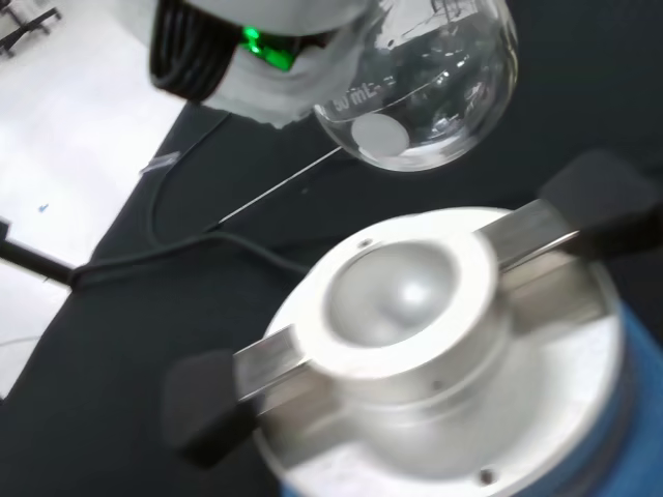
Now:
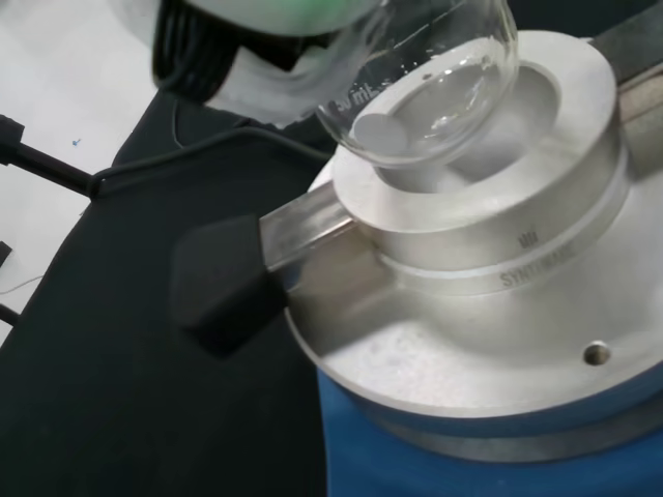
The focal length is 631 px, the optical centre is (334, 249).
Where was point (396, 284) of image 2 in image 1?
[343, 410]
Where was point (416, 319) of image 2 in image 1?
[359, 440]
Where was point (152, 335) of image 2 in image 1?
[130, 430]
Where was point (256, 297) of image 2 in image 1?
[233, 422]
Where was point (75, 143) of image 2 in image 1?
[42, 209]
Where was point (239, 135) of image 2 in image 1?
[210, 239]
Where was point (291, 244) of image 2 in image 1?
[260, 379]
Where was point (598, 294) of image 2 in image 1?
[489, 426]
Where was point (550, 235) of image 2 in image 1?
[454, 381]
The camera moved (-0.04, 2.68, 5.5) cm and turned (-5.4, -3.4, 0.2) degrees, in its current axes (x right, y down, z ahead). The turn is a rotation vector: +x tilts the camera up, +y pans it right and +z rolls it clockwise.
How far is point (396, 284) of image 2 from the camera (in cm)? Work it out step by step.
In image 1: (343, 410)
Lens distortion: small
Corrected for the turn = (343, 410) rotated by (5.4, 3.4, -0.2) degrees = (380, 348)
Parallax in y = 348 - 284 = 64 px
Pixels from centre = 348 - 249 = 99 px
Depth = (focal length * move down - pixels from centre * move ahead) / parallax = (631 * 2.68 - 99 * 5.5) / 64 = (1691.08 - 544.5) / 64 = 1146.58 / 64 = 17.9 cm
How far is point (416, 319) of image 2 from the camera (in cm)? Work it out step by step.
In image 1: (359, 440)
Lens distortion: small
Corrected for the turn = (359, 440) rotated by (5.4, 3.4, -0.2) degrees = (396, 377)
Parallax in y = 377 - 319 = 58 px
Pixels from centre = 377 - 249 = 128 px
Depth = (focal length * move down - pixels from centre * move ahead) / parallax = (631 * 2.68 - 128 * 5.5) / 58 = (1691.08 - 704) / 58 = 987.08 / 58 = 17.0 cm
